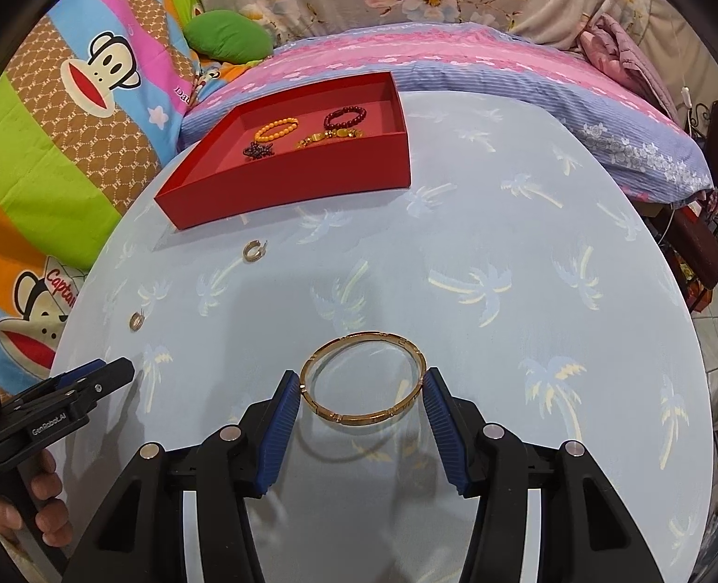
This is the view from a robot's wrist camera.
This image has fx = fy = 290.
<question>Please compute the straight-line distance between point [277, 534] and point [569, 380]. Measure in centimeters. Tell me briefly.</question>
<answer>Close to 17.3 cm.</answer>
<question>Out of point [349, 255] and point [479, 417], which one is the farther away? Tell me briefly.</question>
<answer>Point [349, 255] is the more distant one.</answer>
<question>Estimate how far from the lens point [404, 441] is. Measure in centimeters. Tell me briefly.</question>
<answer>Roughly 12.4 cm.</answer>
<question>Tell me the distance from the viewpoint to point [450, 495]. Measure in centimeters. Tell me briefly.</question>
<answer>Looks like 10.4 cm.</answer>
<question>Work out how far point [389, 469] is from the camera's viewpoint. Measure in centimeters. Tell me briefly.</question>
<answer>Depth: 11.7 cm.</answer>
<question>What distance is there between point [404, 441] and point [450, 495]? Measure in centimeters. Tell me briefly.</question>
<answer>Estimated: 3.6 cm.</answer>
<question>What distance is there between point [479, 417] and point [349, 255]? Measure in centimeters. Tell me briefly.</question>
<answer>Best guess: 13.7 cm.</answer>
